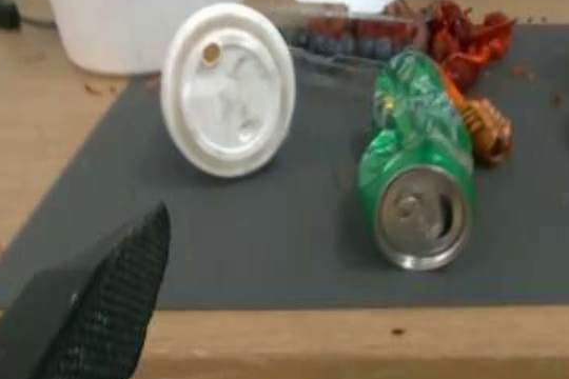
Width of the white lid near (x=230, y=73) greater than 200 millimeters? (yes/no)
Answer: no
